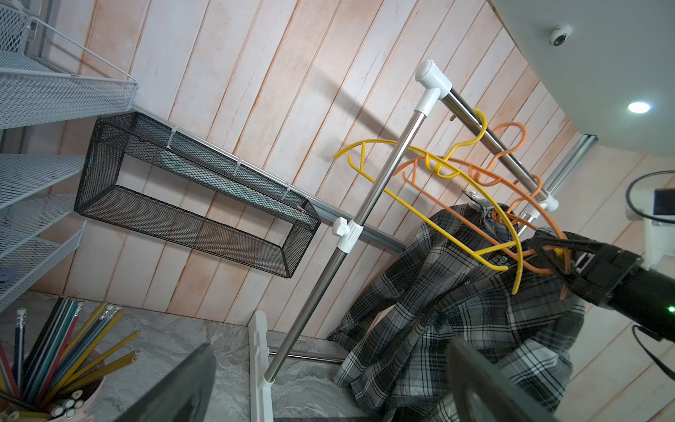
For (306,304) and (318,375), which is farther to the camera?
(318,375)

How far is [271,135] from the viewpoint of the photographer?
0.489 metres

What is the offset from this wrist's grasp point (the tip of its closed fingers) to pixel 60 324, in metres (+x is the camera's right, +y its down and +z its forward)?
(-0.336, 0.075, 0.196)

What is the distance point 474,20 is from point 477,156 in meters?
0.300

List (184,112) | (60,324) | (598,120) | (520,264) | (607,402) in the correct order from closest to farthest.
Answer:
1. (60,324)
2. (520,264)
3. (184,112)
4. (607,402)
5. (598,120)

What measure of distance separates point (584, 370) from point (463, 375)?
834 mm

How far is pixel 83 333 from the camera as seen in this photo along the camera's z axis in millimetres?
314

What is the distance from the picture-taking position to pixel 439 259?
1.811 feet

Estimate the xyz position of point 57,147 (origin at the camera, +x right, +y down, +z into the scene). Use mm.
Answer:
(-437, -103, 375)

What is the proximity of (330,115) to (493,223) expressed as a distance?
39.9cm

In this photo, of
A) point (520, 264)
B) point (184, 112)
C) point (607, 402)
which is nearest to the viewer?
point (520, 264)

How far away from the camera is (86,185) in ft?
1.045

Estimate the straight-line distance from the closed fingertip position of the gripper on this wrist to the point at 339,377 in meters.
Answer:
0.620

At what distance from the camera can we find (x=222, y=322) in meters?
0.612

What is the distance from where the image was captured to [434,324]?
492 millimetres

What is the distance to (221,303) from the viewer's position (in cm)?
59.2

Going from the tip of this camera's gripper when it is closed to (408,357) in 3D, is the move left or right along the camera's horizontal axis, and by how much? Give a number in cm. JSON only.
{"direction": "right", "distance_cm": 2.8}

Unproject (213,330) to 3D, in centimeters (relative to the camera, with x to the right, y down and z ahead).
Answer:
(-28.5, 25.7, 56.9)

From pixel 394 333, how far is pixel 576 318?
0.312m

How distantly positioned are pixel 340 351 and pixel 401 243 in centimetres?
37.2

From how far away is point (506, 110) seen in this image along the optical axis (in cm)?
63.2

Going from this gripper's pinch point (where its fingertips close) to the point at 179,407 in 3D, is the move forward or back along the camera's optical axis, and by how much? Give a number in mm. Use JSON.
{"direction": "back", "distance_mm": 29}

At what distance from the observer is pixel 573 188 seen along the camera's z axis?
0.716 metres

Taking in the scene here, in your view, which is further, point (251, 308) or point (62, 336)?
point (251, 308)

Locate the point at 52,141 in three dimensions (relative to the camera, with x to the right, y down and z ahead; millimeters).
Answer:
(-438, -111, 370)

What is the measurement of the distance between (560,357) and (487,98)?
0.550m
